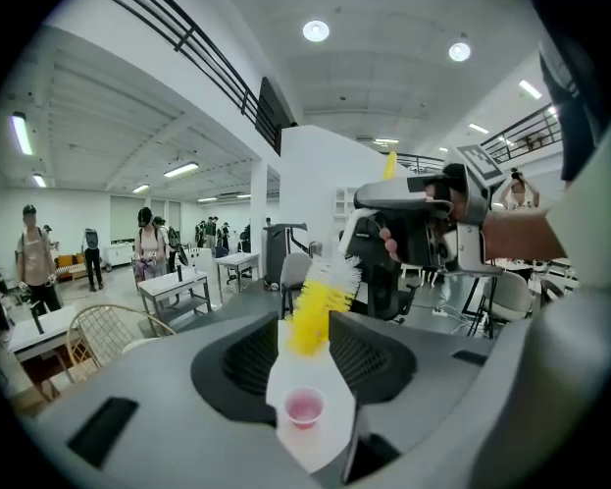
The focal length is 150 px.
What's the depth of the spot at pixel (295, 163) in this frame?
11.0 feet
Give me the depth of the spot at pixel (221, 114).
4.4 feet
I want to know how far the spot at pixel (273, 117) is from the spot at pixel (363, 161).
15.3 feet
Depth of the spot at pixel (283, 205) from the viewer?
11.5 feet
Okay, the spot at pixel (363, 161) versus the spot at pixel (421, 137): which one's closer to the camera?
the spot at pixel (363, 161)
What is the distance between the camera and the spot at pixel (338, 196)?
10.2 feet
The spot at pixel (273, 117) is how far from the camera?
16.0 feet
